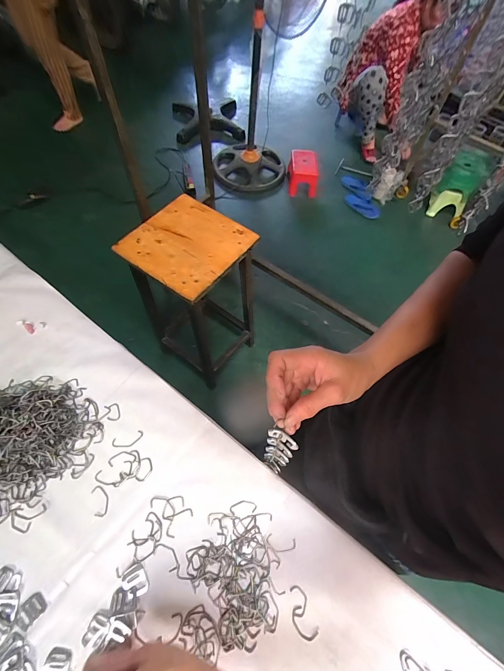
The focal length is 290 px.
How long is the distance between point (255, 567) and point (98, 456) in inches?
10.49

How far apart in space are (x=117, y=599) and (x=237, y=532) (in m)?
0.159

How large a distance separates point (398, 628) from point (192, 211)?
102.5 cm

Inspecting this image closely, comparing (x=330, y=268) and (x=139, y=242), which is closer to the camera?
(x=139, y=242)

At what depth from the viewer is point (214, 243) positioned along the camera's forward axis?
0.885 meters

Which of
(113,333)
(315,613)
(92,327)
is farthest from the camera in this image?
(113,333)

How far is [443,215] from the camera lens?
1.928 m

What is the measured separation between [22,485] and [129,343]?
1.011 meters

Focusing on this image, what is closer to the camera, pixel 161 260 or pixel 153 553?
pixel 153 553

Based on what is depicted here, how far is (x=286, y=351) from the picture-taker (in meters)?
0.277

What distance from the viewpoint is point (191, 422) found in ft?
1.428

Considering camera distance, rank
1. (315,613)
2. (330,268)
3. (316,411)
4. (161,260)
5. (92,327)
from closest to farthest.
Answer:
(316,411) < (315,613) < (92,327) < (161,260) < (330,268)

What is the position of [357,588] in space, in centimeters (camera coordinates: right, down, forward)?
(13.4, 32.4, 33.4)

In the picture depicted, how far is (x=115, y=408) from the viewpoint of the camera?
0.445m

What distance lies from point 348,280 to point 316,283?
0.182 metres

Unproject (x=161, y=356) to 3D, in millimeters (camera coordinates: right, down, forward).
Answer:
(-420, 108, 1351)

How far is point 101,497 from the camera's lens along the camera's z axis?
377 mm

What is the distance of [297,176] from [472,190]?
104.6cm

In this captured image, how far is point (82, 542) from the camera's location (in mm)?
347

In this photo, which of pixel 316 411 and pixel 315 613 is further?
pixel 315 613

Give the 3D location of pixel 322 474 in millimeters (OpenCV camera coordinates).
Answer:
(97, 194, 379)

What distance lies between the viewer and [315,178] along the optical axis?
2.035m

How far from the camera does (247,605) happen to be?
0.318 m
